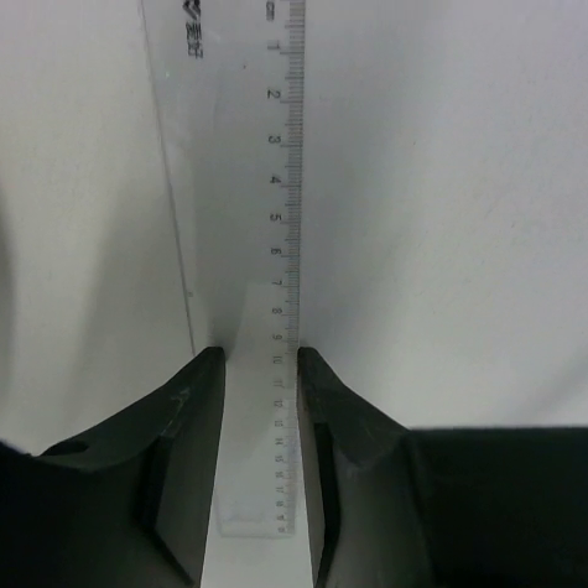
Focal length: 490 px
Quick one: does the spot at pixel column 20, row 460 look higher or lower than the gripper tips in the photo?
lower
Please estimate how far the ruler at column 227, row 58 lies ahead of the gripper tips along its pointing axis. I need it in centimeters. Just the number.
2.5
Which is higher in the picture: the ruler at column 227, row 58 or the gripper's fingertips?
the ruler at column 227, row 58
